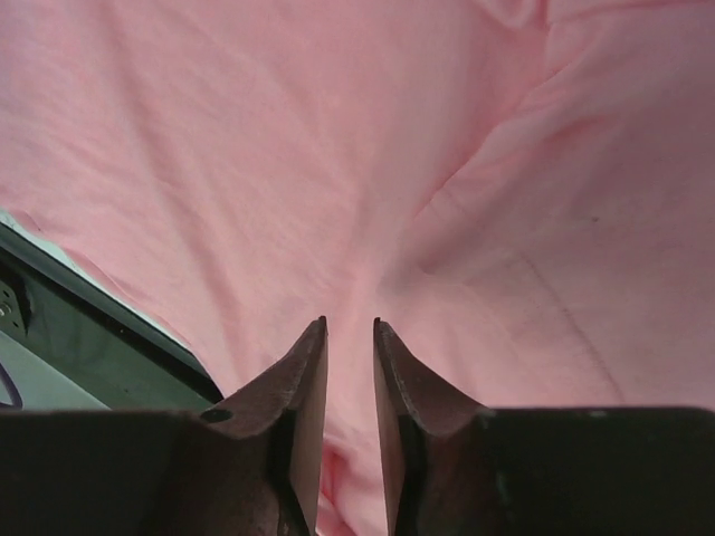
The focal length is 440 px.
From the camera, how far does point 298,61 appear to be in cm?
13.8

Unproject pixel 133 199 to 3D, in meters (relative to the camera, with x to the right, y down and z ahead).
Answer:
(-0.110, -0.035, 0.216)

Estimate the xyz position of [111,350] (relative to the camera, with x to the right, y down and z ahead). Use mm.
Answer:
(-182, 61, 324)

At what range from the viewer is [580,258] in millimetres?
133

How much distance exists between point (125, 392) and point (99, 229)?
169 millimetres

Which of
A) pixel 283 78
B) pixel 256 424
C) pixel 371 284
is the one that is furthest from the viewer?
pixel 371 284

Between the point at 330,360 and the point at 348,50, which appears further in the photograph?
the point at 330,360

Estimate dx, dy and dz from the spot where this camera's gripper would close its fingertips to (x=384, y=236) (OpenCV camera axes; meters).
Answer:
(0.013, -0.033, 0.012)

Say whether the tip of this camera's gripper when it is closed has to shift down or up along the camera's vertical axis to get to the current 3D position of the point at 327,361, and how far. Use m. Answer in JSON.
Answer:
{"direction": "down", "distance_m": 0.021}

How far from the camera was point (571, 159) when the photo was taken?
119mm

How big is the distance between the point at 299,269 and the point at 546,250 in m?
0.100

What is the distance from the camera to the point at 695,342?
131 mm

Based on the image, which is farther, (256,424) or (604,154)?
(604,154)

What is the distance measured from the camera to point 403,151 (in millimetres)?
139

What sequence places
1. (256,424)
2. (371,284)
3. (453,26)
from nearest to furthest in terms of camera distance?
(256,424)
(453,26)
(371,284)

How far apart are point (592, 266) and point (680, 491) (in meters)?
0.115

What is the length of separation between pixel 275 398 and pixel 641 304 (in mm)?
115

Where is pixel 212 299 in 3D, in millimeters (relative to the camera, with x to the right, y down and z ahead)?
(-76, 16, 233)

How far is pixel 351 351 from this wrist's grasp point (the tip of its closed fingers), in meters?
0.059

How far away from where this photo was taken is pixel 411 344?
0.184 metres

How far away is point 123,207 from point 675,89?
22.9 centimetres

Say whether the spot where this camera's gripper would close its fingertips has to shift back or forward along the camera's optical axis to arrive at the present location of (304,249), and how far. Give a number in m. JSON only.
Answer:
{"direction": "forward", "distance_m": 0.034}

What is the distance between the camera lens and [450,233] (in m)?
0.148

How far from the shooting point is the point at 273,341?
9.03 inches

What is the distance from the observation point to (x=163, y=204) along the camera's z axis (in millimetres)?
208

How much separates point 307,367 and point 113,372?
0.304 metres
